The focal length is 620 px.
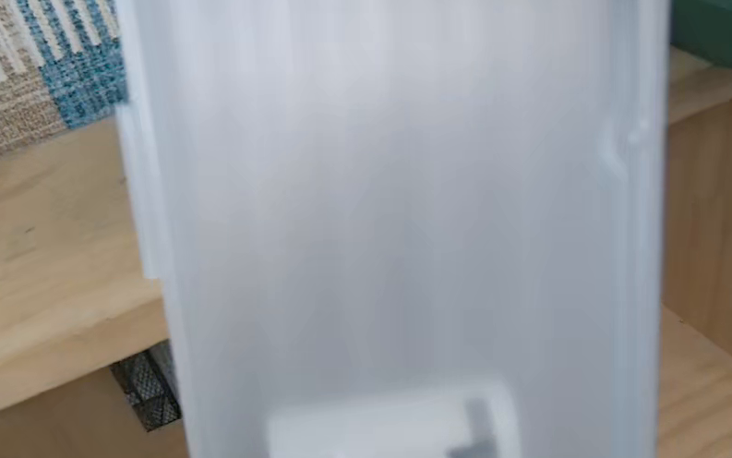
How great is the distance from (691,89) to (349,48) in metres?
0.211

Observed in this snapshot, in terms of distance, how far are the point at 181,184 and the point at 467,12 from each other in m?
0.046

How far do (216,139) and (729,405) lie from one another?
0.388 metres

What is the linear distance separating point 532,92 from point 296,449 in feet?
0.193

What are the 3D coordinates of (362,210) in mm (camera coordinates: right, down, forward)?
(-1, -2, 92)

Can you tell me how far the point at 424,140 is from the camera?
91 mm

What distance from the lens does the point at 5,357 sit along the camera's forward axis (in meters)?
0.166

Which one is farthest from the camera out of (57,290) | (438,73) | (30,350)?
(57,290)

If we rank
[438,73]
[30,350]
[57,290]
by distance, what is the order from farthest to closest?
[57,290]
[30,350]
[438,73]

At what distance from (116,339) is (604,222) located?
138 millimetres

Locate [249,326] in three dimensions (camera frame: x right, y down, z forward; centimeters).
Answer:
(-1.8, 1.4, 9.2)

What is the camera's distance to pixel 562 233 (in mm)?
91

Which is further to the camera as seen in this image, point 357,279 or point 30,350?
point 30,350

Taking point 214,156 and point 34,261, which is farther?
point 34,261

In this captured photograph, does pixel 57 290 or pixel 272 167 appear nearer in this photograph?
pixel 272 167

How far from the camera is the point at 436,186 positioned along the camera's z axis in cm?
9.2

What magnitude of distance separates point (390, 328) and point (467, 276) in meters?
0.013

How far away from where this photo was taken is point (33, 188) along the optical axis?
26.4 centimetres

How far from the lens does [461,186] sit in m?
0.092

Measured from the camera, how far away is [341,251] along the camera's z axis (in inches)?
3.63

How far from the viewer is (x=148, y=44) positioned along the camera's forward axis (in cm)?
9.0

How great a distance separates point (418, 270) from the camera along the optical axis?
0.093m

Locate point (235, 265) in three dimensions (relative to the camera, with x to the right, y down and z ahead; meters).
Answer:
(-0.020, 0.005, 0.091)
